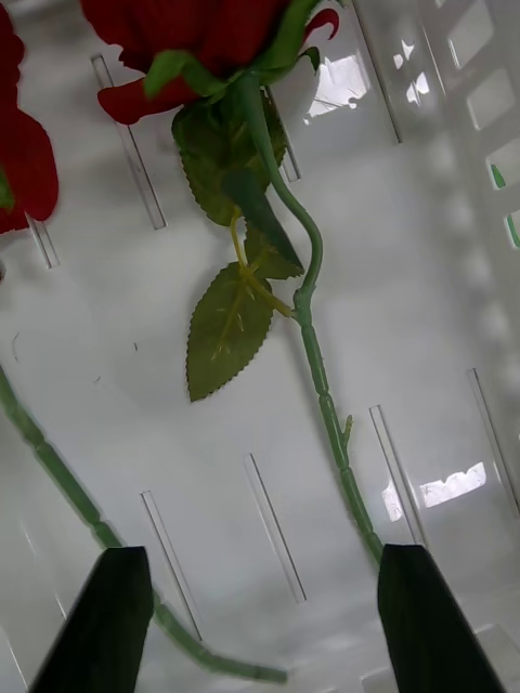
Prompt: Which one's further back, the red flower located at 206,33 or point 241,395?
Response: point 241,395

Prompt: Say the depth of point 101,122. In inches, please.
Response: about 6.8 inches

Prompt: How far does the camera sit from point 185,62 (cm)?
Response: about 12.0 centimetres

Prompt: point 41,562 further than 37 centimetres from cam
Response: no

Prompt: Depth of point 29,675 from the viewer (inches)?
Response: about 7.3 inches

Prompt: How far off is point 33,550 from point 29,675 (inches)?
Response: about 2.2 inches

